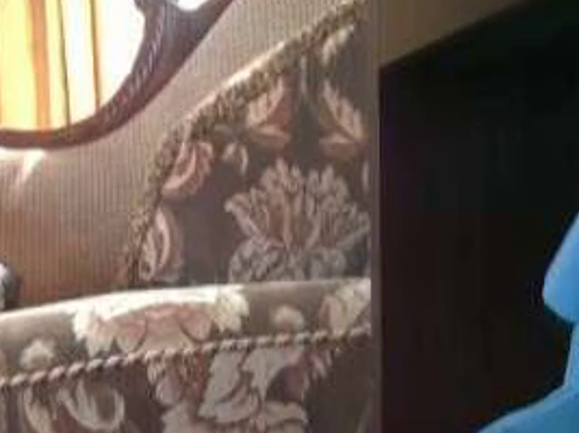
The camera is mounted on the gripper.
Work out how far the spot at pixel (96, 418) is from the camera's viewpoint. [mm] 842 mm
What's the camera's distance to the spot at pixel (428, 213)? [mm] 576 mm
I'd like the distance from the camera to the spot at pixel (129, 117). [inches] 70.8 in
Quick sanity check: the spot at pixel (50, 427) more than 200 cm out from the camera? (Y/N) N
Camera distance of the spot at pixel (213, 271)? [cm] 143.6 cm
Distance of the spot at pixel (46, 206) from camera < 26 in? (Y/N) N
